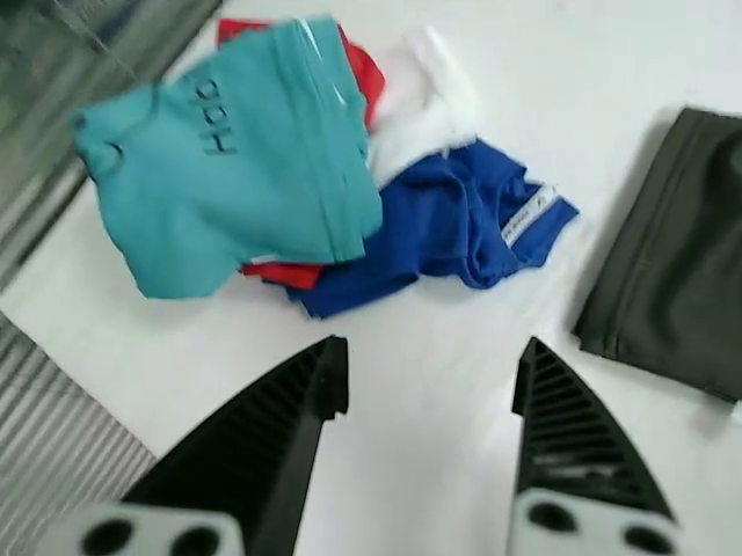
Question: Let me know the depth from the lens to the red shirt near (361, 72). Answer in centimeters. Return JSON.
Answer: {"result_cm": 35.9}

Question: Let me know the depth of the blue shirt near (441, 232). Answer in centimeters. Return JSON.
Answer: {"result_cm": 31.6}

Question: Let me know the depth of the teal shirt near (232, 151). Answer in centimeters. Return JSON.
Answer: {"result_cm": 30.6}

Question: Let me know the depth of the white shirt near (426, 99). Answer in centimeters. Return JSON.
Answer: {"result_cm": 35.4}

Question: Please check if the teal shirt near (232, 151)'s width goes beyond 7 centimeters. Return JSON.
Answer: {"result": true}

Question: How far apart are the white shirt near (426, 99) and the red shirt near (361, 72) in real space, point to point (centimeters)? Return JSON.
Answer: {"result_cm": 4.8}

